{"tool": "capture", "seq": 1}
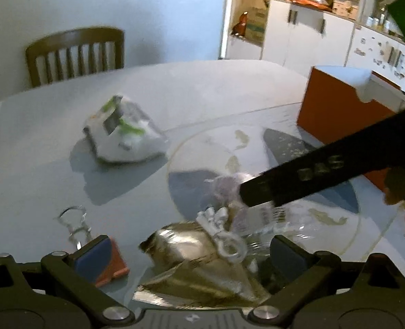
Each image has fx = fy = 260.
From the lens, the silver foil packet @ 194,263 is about 15.7 cm away.
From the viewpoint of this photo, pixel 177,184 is 28.1 cm away.
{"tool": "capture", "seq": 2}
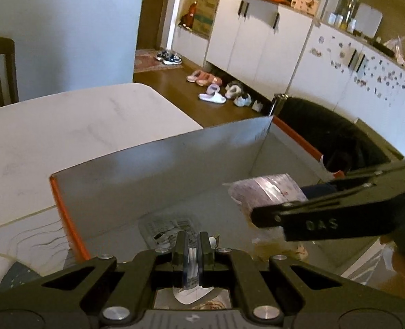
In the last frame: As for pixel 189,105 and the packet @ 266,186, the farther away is pixel 189,105.
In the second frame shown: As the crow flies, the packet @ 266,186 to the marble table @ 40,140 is 34.5 cm.
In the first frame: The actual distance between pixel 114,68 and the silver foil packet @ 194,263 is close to 116.1 cm.
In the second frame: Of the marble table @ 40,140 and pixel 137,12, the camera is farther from pixel 137,12.
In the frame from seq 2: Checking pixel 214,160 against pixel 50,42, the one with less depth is pixel 214,160.
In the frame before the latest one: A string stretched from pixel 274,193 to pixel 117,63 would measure 114.7 cm.
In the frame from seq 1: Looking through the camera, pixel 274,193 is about 13.4 cm away.
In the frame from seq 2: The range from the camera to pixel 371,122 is 144.3 cm.
